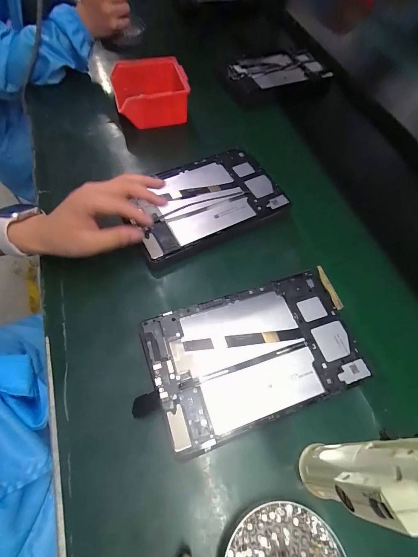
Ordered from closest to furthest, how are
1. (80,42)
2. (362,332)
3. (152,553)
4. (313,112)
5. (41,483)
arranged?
1. (152,553)
2. (41,483)
3. (80,42)
4. (313,112)
5. (362,332)

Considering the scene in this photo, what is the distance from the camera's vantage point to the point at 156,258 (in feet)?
1.264

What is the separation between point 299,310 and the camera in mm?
364

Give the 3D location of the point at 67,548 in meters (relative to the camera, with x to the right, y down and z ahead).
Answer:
(-0.130, 0.249, 0.263)

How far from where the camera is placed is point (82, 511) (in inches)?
11.01

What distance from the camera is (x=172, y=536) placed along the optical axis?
0.274 meters

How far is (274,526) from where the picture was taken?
0.272 meters

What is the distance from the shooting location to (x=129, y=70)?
541 millimetres

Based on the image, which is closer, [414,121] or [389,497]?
[389,497]

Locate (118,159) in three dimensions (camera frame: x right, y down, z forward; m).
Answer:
(-0.177, -0.235, 0.561)

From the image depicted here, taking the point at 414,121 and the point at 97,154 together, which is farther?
the point at 414,121

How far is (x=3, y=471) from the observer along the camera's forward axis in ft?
1.014

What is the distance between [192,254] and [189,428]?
0.226 metres

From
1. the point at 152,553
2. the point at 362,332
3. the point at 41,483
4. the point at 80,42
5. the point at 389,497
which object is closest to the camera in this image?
the point at 389,497

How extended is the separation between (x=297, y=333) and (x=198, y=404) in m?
0.144

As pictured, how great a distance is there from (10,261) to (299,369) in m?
1.292

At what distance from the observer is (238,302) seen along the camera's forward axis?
0.369 meters

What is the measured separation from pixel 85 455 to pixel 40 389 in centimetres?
12.2

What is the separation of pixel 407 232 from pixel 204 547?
0.992 m

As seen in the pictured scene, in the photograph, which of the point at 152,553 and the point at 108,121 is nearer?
the point at 152,553

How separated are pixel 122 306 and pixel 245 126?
0.527 m

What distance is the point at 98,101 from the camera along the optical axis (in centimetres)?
56.6

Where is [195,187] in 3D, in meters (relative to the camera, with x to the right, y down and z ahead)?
(-0.022, -0.145, 0.453)
